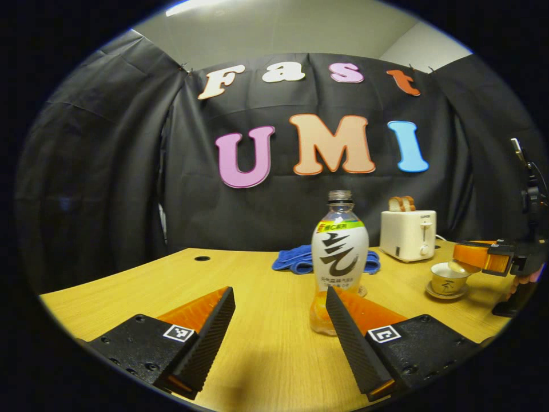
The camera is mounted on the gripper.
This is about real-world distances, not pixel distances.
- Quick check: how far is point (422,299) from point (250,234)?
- 68.8 centimetres
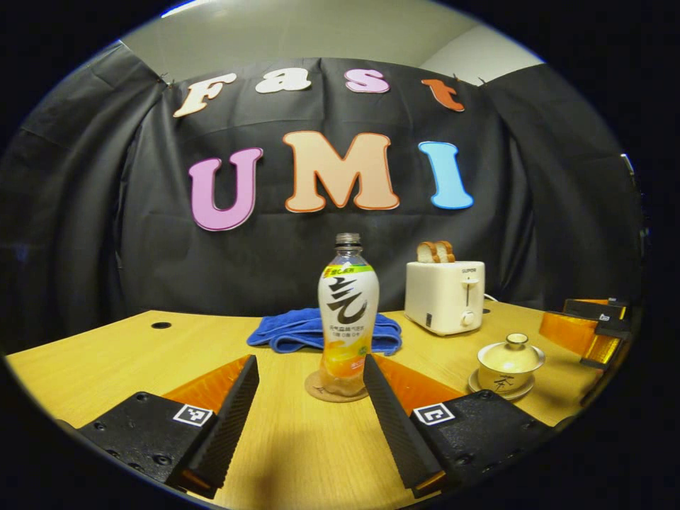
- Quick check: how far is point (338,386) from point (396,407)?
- 16.9 centimetres
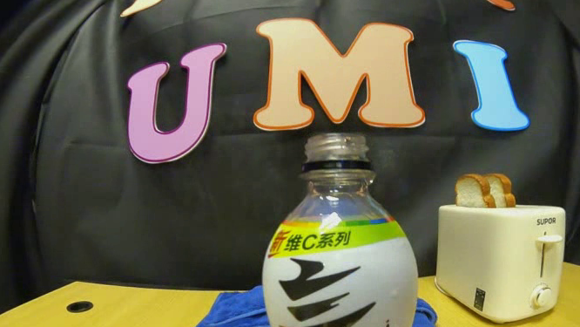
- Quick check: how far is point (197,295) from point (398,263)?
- 49.8 centimetres
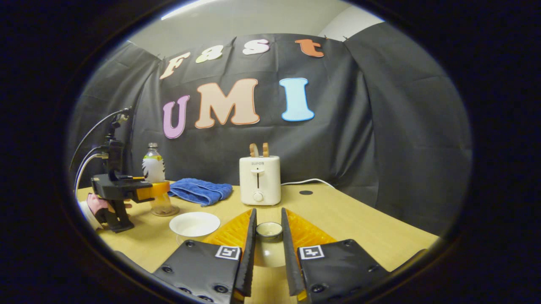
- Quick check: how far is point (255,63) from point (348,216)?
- 106.5 centimetres
